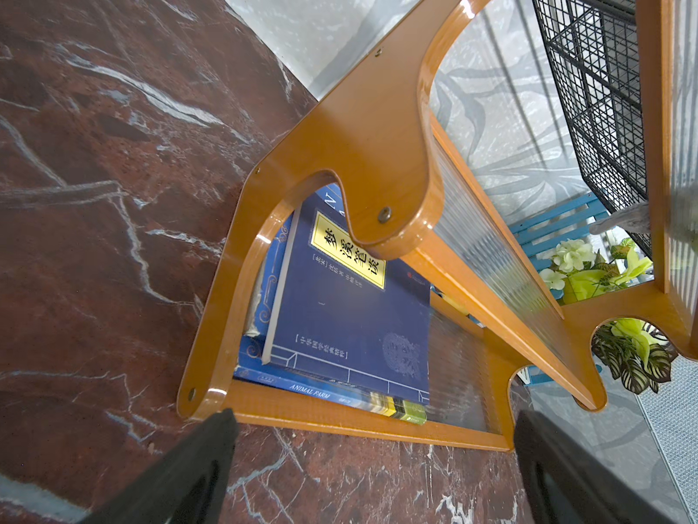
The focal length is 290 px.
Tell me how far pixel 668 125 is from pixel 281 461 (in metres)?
0.34

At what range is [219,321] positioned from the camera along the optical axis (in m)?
0.18

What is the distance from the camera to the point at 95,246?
0.18 m

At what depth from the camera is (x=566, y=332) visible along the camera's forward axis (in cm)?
39.5

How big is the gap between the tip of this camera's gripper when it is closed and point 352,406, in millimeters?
149

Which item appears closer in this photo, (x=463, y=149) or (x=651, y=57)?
(x=651, y=57)

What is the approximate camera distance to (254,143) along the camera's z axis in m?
0.30

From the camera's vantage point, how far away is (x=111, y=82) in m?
0.22

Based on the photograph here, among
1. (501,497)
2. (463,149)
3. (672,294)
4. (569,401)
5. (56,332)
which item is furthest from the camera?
(569,401)

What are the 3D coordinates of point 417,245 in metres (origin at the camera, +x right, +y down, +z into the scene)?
(0.025, -0.006, 0.105)

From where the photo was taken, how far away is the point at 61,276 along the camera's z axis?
0.533 feet

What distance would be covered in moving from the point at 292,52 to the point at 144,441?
0.42 metres

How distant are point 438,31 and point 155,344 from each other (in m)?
0.22

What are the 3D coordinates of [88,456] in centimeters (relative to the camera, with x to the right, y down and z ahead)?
(-11.9, 8.4, 14.6)

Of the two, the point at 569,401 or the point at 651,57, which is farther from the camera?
the point at 569,401

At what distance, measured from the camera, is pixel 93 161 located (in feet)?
0.63

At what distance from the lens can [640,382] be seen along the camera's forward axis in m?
0.46

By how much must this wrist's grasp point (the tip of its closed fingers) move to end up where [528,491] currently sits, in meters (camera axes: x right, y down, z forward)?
(0.046, 0.015, -0.011)

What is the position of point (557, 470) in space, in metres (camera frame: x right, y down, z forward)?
(0.051, 0.048, 0.068)

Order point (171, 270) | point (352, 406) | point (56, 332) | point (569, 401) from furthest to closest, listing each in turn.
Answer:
point (569, 401) > point (352, 406) > point (171, 270) > point (56, 332)

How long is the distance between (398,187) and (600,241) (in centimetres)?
60.5

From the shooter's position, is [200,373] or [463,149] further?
[463,149]

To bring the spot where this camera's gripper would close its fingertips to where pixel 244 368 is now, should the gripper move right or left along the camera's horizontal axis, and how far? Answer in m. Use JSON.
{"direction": "left", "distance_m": 0.069}

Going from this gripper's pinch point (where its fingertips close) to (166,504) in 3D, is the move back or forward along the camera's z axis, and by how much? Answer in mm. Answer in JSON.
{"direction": "back", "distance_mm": 25}

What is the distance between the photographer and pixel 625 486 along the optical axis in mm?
57

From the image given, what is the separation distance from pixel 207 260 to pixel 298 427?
0.415ft

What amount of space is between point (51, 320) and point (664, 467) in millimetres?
959
